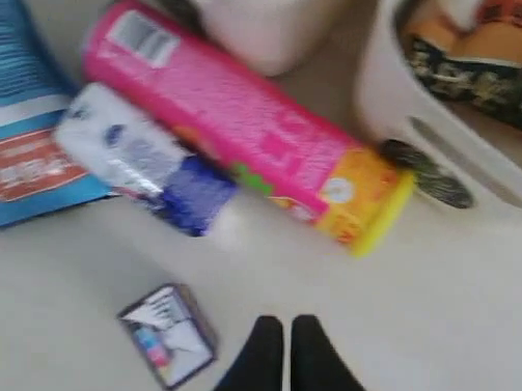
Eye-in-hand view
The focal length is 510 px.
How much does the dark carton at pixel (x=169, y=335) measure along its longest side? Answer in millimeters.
48 mm, roughly.
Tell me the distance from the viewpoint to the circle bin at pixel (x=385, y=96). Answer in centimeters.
The depth is 28.4 cm.
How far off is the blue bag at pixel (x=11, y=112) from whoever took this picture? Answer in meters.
I'd say 0.309 m.
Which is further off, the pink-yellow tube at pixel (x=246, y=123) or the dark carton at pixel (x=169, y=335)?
The farther one is the pink-yellow tube.
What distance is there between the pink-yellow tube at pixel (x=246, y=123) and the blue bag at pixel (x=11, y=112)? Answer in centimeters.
Close to 14.0 cm.
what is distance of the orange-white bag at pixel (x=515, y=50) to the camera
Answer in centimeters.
Approximately 30.2 cm.
